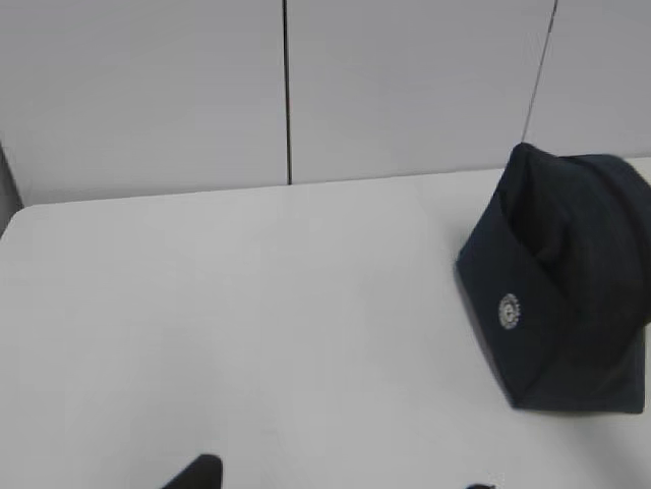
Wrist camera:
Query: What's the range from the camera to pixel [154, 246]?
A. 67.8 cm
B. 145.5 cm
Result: A
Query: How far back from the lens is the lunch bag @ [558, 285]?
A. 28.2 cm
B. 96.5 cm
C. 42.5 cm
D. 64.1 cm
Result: C
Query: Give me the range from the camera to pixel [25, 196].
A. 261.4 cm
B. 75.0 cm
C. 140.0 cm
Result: B
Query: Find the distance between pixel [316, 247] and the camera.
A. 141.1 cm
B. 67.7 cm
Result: B
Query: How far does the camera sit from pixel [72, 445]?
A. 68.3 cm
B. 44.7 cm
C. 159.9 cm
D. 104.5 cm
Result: B
